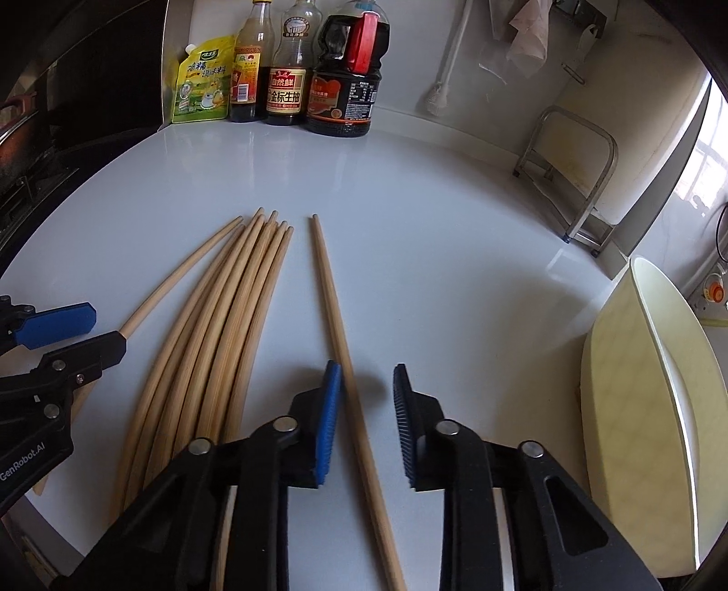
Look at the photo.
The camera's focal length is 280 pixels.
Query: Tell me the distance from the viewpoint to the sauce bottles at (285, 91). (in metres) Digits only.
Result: 0.302
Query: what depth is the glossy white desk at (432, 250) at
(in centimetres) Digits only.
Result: 20.7
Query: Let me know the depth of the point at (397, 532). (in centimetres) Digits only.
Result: 8.8
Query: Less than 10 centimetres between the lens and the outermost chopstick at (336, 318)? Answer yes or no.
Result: no
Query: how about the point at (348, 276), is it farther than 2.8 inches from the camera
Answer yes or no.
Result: yes
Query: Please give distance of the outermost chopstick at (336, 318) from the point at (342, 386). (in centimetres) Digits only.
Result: 3.7
